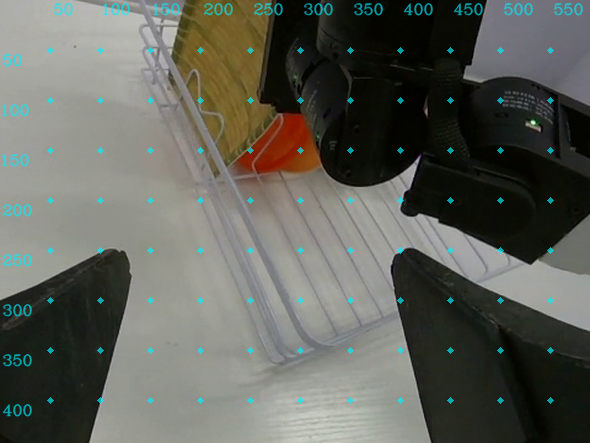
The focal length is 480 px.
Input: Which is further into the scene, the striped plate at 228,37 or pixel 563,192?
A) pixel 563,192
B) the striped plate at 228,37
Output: B)
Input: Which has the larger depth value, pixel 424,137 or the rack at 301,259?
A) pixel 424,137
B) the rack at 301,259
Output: B)
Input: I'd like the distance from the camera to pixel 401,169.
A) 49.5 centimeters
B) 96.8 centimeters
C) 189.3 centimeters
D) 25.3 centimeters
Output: D)
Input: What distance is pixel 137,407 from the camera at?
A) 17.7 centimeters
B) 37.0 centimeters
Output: B)
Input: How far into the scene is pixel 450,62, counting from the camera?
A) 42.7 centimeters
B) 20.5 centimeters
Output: B)
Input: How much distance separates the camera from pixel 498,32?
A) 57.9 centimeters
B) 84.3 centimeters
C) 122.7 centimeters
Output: B)
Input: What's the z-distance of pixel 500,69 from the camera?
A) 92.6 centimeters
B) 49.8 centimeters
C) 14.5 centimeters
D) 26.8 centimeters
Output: A)
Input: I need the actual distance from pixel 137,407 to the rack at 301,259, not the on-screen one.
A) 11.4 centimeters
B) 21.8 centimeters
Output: B)
